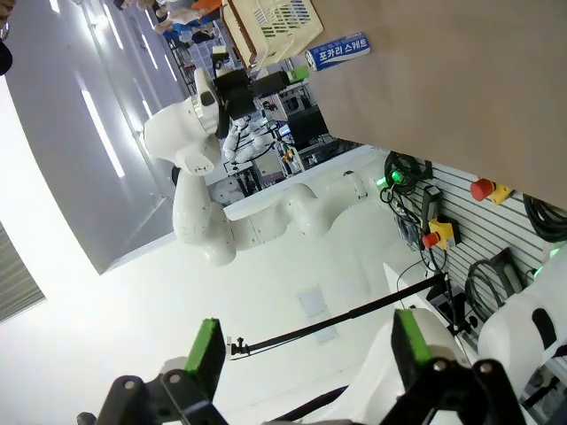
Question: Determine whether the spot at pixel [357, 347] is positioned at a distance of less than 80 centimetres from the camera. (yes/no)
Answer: no

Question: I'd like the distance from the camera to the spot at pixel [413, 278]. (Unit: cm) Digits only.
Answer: 120.8

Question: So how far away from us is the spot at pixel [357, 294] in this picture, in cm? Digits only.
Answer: 138.8

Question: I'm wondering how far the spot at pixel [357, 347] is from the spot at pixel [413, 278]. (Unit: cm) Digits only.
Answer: 49.0

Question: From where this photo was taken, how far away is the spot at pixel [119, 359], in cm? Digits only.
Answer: 152.7

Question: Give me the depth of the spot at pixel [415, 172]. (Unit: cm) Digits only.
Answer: 88.5

